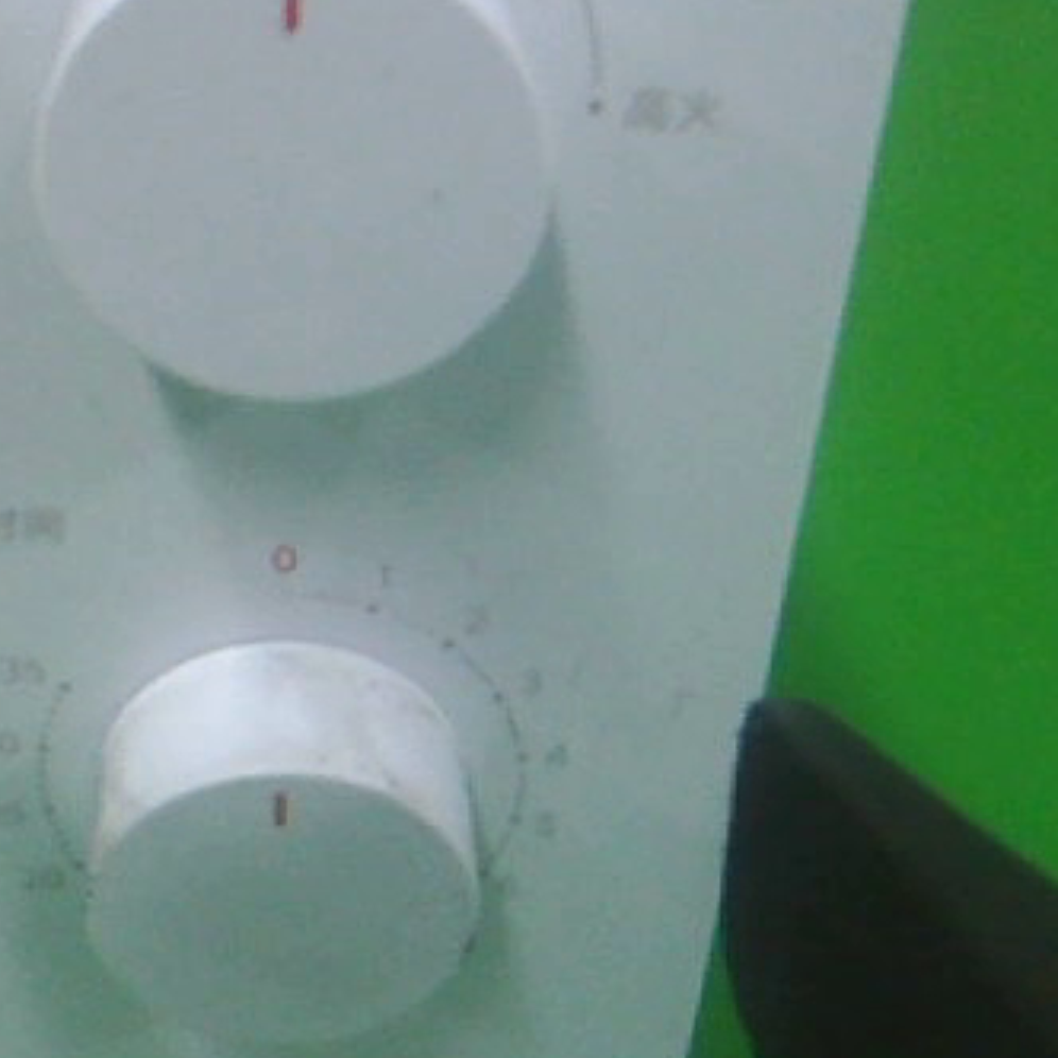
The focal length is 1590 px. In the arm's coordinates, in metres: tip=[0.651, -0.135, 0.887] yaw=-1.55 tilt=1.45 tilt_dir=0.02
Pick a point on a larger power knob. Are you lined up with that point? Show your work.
Larger power knob: at (288, 122)
Where the gripper would land if it went straight down: below the picture
Gap right in the picture ≈ -0.003 m
Gap up in the picture ≈ 0.012 m
Picture right, in the arm's axes = (cos(yaw), sin(yaw)) = (cos(-1.55), sin(-1.55)) = (0.021, -1.000)
Picture up, in the arm's axes = (-sin(yaw), cos(yaw)) = (1.000, 0.021)
Move = gap right × picture right + gap up × picture up = -0.003 × (0.021, -1.000) + 0.012 × (1.000, 0.021) = (0.012, 0.003) m
Target = tip + move = (0.651, -0.135) + (0.012, 0.003) = (0.663, -0.132) m
Length of the move = √(0.012² + 0.003²) = 0.012 m
Lined up (within 0.02 m)? 0.012 < 0.02, so yes
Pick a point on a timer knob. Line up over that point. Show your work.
Timer knob: at (282, 842)
Where the gripper would land if it went straight down: below the picture
Gap right in the picture ≈ -0.001 m
Gap up in the picture ≈ 0.015 m
Picture right, in the arm's axes = (cos(yaw), sin(yaw)) = (cos(-1.55), sin(-1.55)) = (0.021, -1.000)
Picture up, in the arm's axes = (-sin(yaw), cos(yaw)) = (1.000, 0.021)
Move = gap right × picture right + gap up × picture up = -0.001 × (0.021, -1.000) + 0.015 × (1.000, 0.021) = (0.015, 0.001) m
Target = tip + move = (0.651, -0.135) + (0.015, 0.001) = (0.666, -0.134) m
Length of the move = √(0.015² + 0.001²) = 0.015 m
Lined up already (within 0.02 m)? 0.015 < 0.02, so yes
